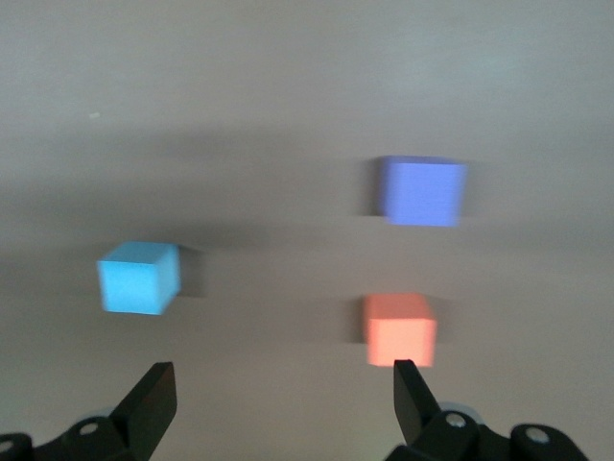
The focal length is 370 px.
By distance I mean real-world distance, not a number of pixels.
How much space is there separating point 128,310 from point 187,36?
0.293 m

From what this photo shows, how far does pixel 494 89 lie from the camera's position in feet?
1.222

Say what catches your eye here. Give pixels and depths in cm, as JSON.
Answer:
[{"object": "orange block", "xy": [399, 328], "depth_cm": 39.8}]

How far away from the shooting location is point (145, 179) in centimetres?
41.7

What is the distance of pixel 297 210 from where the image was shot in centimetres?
42.2

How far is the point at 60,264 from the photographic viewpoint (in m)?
0.455

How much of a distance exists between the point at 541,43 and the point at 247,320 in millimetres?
439

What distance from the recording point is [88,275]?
0.458 meters

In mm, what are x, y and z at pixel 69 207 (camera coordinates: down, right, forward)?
(-28, -280, 430)

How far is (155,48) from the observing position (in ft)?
1.219

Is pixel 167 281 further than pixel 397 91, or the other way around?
pixel 167 281

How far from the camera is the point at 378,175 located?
15.91 inches

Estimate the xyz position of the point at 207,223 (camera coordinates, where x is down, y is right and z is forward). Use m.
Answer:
(-0.010, -0.118, 0.432)

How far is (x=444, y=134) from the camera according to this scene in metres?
0.388

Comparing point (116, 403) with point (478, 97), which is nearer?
point (478, 97)

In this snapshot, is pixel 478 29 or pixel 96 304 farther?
pixel 96 304

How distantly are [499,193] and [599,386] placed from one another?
31.0 cm

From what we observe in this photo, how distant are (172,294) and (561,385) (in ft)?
1.693
